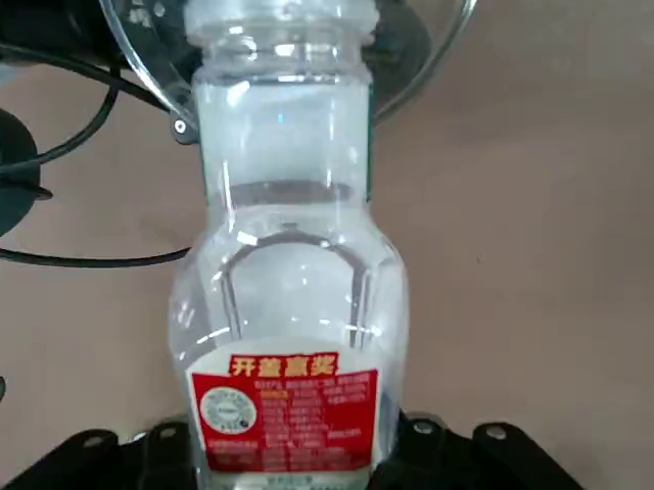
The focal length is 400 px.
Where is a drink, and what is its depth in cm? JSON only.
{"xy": [286, 296], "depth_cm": 10.5}
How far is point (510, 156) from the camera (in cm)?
44.6
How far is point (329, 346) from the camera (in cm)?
10.2
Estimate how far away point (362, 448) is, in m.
0.107
